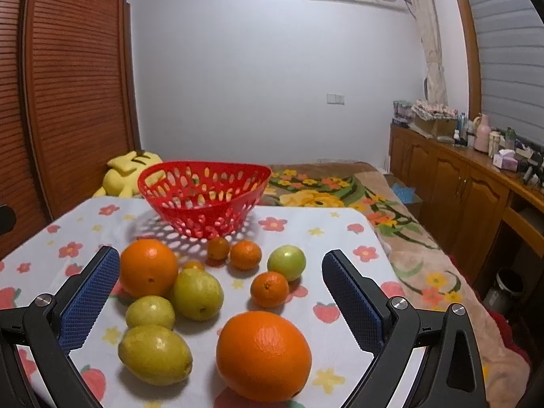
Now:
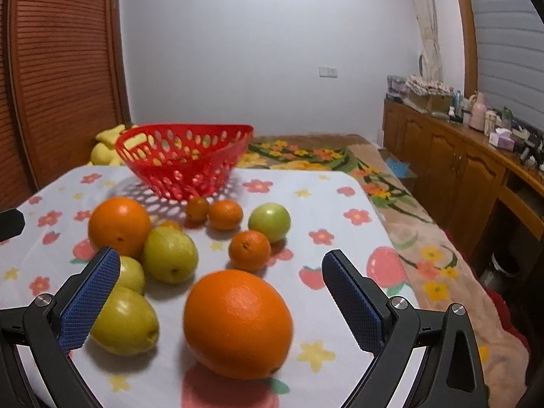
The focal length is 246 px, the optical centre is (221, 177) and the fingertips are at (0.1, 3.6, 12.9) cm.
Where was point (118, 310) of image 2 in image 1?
[156, 346]
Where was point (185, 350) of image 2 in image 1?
[216, 378]
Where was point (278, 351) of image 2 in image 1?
[298, 377]
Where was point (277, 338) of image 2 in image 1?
[296, 366]
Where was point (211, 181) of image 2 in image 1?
[231, 221]
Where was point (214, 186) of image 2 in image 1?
[233, 225]
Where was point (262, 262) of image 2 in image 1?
[281, 300]
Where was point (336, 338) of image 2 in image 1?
[346, 364]
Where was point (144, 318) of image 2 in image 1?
[181, 353]
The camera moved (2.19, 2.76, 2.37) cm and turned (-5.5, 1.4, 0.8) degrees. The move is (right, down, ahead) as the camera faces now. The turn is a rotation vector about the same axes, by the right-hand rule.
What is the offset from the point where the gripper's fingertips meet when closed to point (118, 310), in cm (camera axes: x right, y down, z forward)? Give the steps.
Match in image 1: (156, 346)
Lens distortion: too large to triangulate
Estimated depth ≈ 15.2 cm
Right of the camera ≈ -7.7 cm
Down from the camera ≈ 9.9 cm
Offset = (right, down, depth) - fingertips = (-7.7, 9.9, 15.2) - (0.1, 3.6, 12.9) = (-7.8, 6.3, 2.3) cm
Between the fingers? no
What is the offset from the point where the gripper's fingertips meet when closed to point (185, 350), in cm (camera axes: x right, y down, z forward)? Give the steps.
Match in image 1: (216, 378)
Lens distortion: too large to triangulate
Estimated depth ≈ 17.2 cm
Right of the camera ≈ -3.1 cm
Down from the camera ≈ 14.9 cm
Offset = (right, down, depth) - fingertips = (-3.1, 14.9, 17.2) - (0.1, 3.6, 12.9) = (-3.2, 11.3, 4.3) cm
Between the fingers? no
